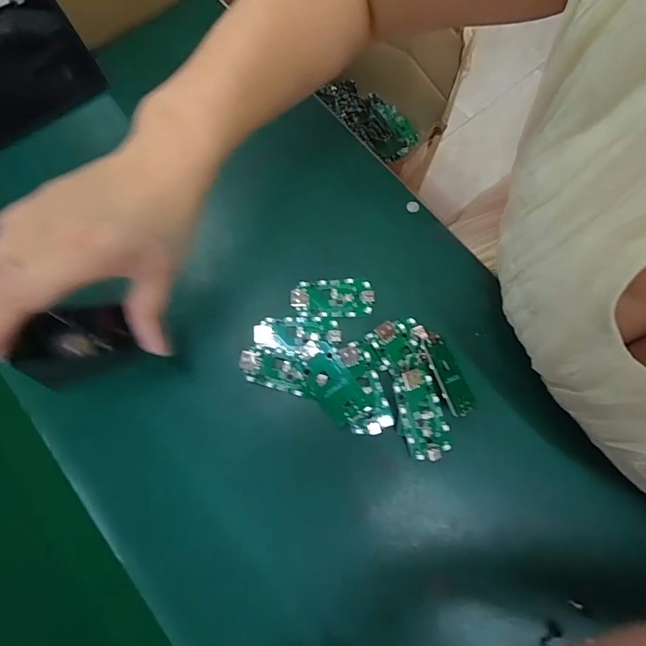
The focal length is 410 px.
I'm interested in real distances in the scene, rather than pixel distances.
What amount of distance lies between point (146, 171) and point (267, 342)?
0.148 m

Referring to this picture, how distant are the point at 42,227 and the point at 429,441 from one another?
0.887ft

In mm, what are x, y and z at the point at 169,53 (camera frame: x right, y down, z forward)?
(-157, -275, 413)

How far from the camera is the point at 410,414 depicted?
0.291m

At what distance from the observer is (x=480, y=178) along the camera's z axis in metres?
1.215

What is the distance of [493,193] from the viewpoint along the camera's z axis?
1.294ft

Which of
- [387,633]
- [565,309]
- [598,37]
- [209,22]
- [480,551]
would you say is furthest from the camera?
[209,22]

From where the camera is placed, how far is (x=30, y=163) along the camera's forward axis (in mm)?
372

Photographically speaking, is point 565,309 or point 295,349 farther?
point 295,349

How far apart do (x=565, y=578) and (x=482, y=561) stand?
0.056 meters

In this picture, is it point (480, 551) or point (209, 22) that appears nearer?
point (480, 551)

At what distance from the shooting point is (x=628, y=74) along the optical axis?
156 mm

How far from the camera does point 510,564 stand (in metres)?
0.310

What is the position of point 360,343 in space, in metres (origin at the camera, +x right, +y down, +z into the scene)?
(0.029, 0.015, 0.311)

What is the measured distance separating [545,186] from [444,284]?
0.429ft

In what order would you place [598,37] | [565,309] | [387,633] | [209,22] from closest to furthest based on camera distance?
[598,37]
[565,309]
[387,633]
[209,22]

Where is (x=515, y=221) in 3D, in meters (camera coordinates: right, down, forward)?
(0.112, -0.059, 0.235)

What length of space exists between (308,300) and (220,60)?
167 millimetres

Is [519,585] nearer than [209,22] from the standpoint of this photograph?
Yes

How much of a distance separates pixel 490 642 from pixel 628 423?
0.589 ft

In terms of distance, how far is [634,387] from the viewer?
0.583 ft

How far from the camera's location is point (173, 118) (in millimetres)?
211

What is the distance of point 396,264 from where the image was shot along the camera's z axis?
337 millimetres
